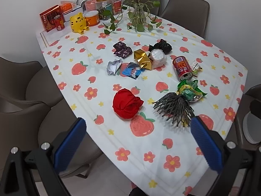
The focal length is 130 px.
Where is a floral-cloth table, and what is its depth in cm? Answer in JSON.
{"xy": [158, 156], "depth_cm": 34.6}
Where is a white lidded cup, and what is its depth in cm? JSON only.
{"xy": [157, 57], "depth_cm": 50.0}
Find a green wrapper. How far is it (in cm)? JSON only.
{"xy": [191, 90], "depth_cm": 41.8}
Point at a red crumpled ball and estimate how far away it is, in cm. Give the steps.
Position in the image: (125, 103)
Edge pixels: (114, 96), (137, 113)
Apparent size = sqrt((137 - 114)^2 + (113 - 96)^2) = 29 px
Real size: about 8.8 cm
Depth = focal length * real size / apparent size = 130 * 8.8 / 29 = 39.4 cm
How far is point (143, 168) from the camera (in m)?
0.33
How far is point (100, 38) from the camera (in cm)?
69.4
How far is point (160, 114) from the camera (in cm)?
43.2
